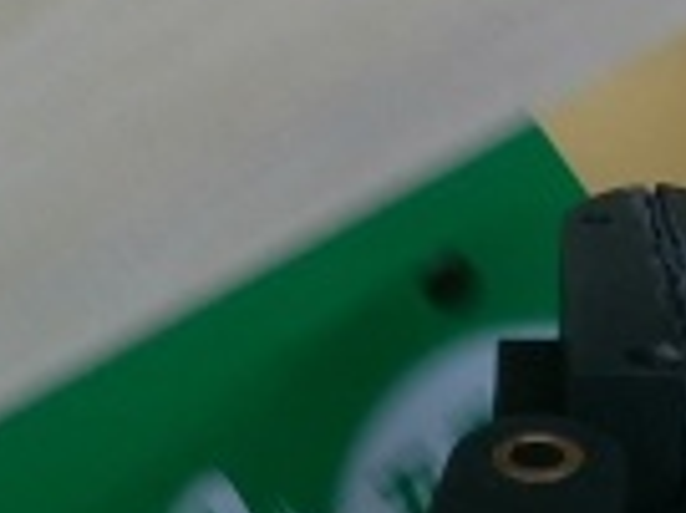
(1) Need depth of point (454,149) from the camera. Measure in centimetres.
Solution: It's 16.3 centimeters away.
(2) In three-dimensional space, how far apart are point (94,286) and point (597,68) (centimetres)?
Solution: I'd say 8.0 centimeters.
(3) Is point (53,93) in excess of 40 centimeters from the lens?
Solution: no
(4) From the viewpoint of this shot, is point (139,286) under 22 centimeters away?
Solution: yes
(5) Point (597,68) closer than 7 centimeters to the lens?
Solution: no
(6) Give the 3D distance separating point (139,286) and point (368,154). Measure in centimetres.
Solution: About 3.7 centimeters, straight-line.
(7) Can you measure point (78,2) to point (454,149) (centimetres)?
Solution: They're about 6.7 centimeters apart.
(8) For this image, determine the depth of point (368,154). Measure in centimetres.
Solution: Maybe 16.6 centimeters.
